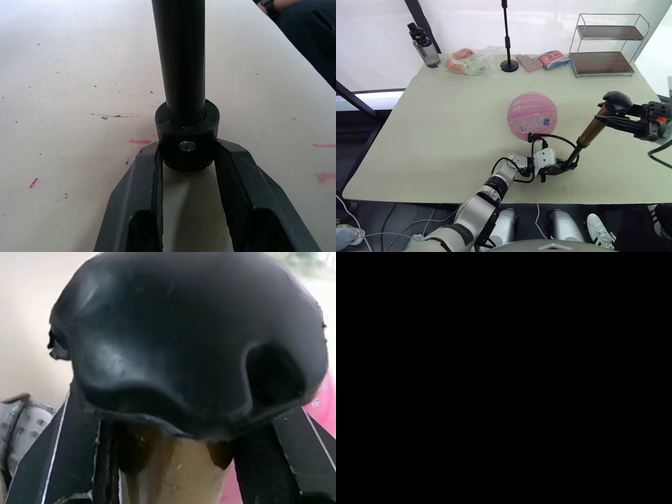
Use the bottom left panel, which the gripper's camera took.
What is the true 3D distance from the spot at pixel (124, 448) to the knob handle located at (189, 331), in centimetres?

about 3.5 centimeters

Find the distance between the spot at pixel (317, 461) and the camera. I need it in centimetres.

about 6.8 centimeters

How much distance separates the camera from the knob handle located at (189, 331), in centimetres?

about 5.7 centimeters

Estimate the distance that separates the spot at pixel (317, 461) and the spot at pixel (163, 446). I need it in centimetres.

about 2.7 centimeters

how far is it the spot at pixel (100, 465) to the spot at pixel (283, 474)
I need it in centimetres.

about 3.1 centimeters

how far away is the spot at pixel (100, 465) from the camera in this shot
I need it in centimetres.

about 6.6 centimeters

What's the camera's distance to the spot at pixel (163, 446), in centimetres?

about 7.3 centimeters

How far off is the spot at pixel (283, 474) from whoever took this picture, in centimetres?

about 6.7 centimeters

